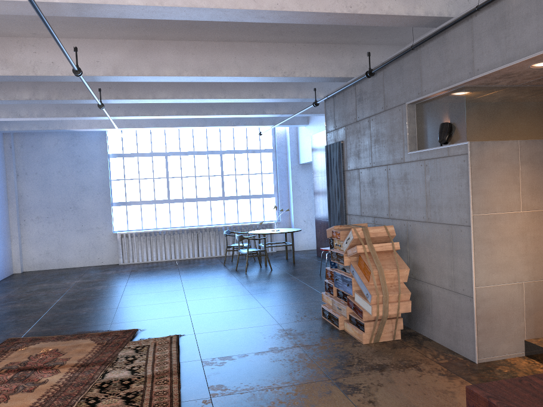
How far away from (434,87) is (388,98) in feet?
3.74

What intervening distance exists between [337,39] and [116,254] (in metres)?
9.34

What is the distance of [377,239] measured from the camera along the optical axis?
237 inches

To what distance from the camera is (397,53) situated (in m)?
6.32

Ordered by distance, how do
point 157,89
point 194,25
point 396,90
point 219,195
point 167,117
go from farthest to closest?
point 219,195 > point 167,117 > point 157,89 > point 194,25 > point 396,90

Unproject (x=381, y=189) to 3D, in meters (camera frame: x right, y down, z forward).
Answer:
(1.47, -0.18, 6.99)

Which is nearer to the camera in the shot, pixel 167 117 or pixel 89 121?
pixel 167 117

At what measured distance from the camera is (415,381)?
464 cm

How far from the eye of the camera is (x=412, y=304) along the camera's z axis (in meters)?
6.26

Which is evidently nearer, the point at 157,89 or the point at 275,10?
the point at 275,10

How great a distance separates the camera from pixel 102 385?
5076 millimetres

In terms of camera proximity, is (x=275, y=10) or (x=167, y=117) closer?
(x=275, y=10)

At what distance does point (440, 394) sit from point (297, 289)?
508 cm

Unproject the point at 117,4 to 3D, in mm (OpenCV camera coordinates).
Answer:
(-1341, -1738, 4722)

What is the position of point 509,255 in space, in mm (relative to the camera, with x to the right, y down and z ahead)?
(2331, 508, 5046)

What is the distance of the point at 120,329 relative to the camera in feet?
23.9

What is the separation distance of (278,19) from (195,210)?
10.3 meters

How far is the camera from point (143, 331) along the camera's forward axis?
710 cm

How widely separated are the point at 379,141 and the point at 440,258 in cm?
203

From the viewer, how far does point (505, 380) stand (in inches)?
81.4

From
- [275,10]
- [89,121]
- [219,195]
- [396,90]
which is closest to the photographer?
[275,10]

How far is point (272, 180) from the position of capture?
1557 centimetres

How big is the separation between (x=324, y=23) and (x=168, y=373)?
386 cm
